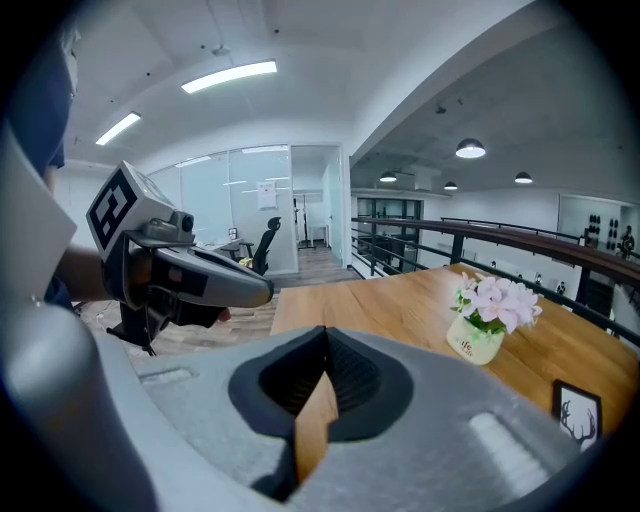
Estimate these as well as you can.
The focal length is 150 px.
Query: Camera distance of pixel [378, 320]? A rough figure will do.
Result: 0.4 meters.
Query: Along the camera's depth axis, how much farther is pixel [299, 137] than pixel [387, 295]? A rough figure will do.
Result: 1.8 meters.
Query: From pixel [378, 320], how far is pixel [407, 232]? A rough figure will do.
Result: 6.8 meters.
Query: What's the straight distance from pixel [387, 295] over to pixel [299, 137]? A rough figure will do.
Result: 3.0 meters.
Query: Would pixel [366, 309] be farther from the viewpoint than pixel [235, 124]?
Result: Nope.
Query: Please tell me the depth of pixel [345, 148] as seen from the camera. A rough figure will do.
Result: 2.5 meters.
